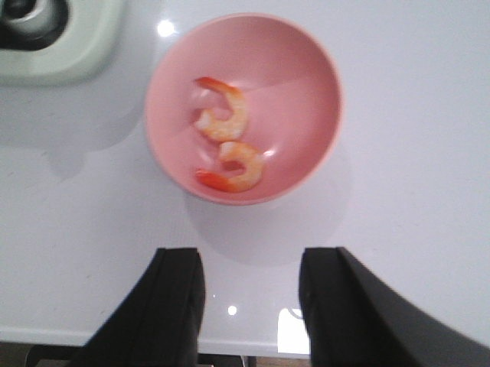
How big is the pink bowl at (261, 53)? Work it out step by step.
Real size ≈ 13.7 cm
Edge pixels: (177, 181), (308, 36)
Size in the image = sqrt((308 - 177)^2 + (181 - 36)^2) = 195 px
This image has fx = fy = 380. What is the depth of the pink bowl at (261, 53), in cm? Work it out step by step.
Depth = focal length * real size / size in the image = 380 * 13.7 / 195 = 26.7 cm
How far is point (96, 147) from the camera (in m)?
0.318
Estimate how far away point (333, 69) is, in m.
0.260
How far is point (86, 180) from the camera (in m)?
0.313
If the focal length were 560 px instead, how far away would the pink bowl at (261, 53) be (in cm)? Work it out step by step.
Depth = focal length * real size / size in the image = 560 * 13.7 / 195 = 39.3 cm
